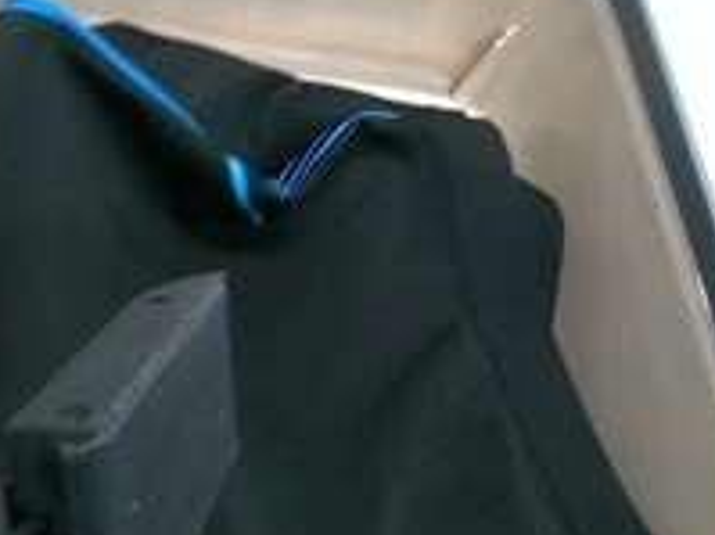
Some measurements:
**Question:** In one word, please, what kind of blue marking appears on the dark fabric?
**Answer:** Stripes

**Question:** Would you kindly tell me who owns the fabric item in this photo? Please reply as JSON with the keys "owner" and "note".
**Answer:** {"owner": null, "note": "The photo does not show who owns the fabric item."}

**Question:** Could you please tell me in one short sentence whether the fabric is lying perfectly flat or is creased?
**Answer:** The fabric is creased, with a fold near the top.

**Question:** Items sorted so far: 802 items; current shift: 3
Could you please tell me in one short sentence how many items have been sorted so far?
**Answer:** So far, 802 items have been sorted.

**Question:** How far into the scene is the garment seen at (357, 375), counting from the camera? (in cm)
**Answer:** I'd say 22 cm.

